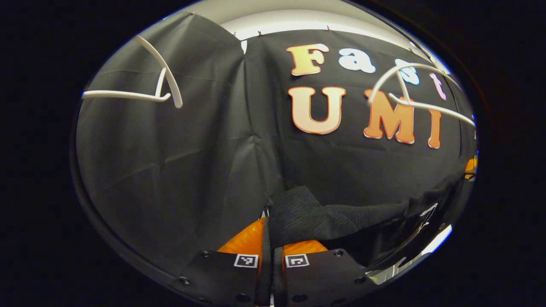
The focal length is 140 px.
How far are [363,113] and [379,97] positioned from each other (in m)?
0.149

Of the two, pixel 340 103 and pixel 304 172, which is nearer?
pixel 340 103

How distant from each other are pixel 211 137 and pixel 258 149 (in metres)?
0.309

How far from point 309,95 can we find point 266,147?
16.84 inches

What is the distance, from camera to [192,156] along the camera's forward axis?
1.642 feet

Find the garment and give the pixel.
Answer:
(324, 217)

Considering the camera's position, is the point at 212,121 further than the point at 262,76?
No

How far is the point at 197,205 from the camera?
0.522 meters

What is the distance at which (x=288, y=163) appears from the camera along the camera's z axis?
855 millimetres

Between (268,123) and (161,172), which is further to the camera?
(268,123)

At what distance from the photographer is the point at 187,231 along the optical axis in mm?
444

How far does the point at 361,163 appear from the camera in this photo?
668 millimetres

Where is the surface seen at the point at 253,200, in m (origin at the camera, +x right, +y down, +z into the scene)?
(-0.125, 0.335, 0.845)

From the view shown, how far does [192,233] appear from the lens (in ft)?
1.521

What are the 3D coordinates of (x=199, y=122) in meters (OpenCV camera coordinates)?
(-0.315, -0.164, 0.518)

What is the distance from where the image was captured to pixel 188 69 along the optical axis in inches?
15.15

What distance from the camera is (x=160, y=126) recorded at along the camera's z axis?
346mm

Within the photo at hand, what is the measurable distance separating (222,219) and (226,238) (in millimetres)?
167
